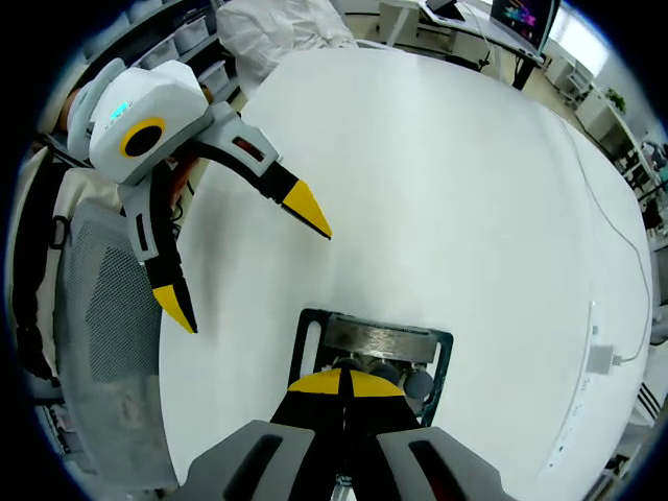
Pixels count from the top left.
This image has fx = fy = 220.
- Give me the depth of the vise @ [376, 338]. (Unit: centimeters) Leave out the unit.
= 14.2
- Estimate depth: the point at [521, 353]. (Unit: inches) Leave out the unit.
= 6.5
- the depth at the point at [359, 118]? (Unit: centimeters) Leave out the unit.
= 23.6
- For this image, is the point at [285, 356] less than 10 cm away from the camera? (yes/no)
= no
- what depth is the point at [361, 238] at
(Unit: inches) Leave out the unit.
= 8.0
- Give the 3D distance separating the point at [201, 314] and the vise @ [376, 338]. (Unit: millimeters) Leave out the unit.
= 182
